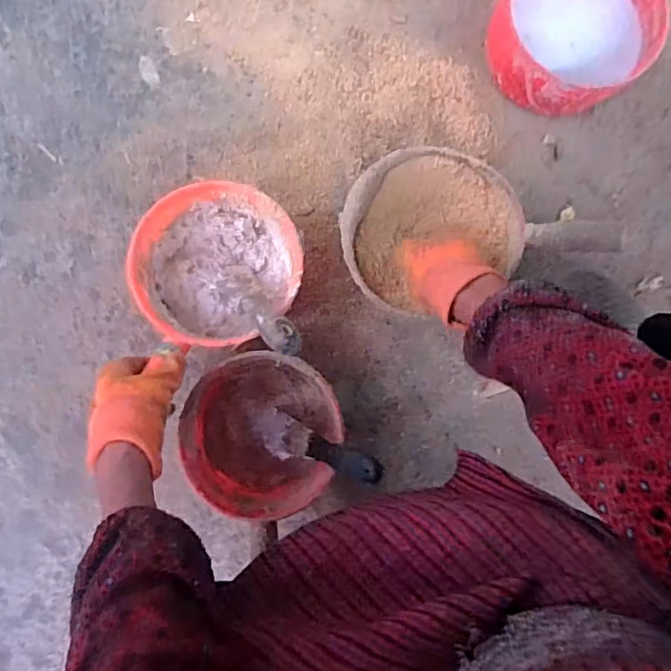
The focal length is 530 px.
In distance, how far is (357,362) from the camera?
0.706 m

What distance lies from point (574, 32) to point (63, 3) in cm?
71.5

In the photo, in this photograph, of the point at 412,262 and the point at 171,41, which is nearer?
the point at 412,262

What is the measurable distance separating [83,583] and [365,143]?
59.5cm

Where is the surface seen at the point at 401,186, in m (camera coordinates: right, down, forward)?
(0.080, -0.183, 0.639)

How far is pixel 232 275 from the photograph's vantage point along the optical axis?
0.648 meters

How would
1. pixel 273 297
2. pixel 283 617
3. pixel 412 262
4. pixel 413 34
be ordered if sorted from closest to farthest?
1. pixel 283 617
2. pixel 412 262
3. pixel 273 297
4. pixel 413 34

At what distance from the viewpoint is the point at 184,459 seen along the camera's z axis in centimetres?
60.9

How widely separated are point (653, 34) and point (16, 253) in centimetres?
88.6

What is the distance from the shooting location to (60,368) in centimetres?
69.5

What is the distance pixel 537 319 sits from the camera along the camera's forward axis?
0.458 metres

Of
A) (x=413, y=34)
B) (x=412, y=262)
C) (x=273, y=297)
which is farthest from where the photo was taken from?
(x=413, y=34)

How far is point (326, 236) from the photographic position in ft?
2.334

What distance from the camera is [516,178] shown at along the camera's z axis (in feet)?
2.433

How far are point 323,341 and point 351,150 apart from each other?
0.267 m

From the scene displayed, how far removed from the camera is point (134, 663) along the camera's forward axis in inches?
14.05

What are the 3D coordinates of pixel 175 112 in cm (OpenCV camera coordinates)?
(-22.2, -31.0, 71.4)

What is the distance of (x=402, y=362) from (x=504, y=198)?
0.803 ft

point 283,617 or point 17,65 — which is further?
point 17,65

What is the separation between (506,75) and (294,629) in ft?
2.228

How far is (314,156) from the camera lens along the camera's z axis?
0.720 meters

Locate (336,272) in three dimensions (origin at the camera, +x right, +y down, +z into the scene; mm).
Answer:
(1, -85, 706)

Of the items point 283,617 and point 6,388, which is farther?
point 6,388
